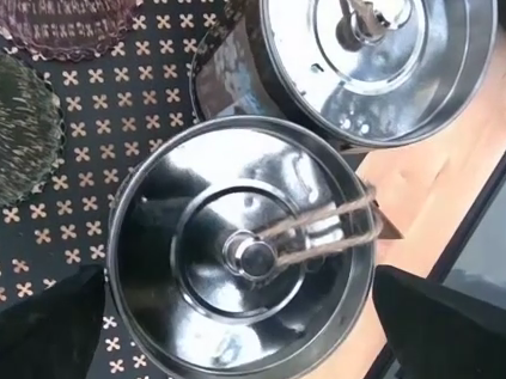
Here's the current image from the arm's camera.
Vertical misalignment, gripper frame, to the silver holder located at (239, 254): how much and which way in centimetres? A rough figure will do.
1 cm up.
